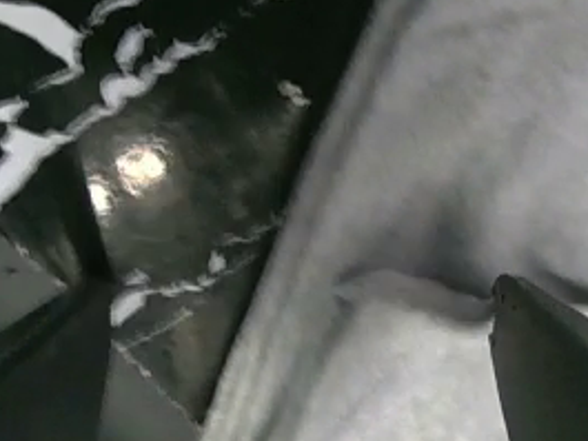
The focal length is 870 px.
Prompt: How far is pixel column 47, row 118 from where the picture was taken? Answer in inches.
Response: 5.1 inches

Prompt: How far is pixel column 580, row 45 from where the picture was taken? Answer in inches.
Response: 5.2 inches

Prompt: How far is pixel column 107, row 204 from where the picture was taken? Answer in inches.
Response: 5.5 inches

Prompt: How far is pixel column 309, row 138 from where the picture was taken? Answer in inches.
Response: 5.5 inches

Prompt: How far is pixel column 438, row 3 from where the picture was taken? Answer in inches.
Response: 4.8 inches

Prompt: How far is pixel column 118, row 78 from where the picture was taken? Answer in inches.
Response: 5.0 inches

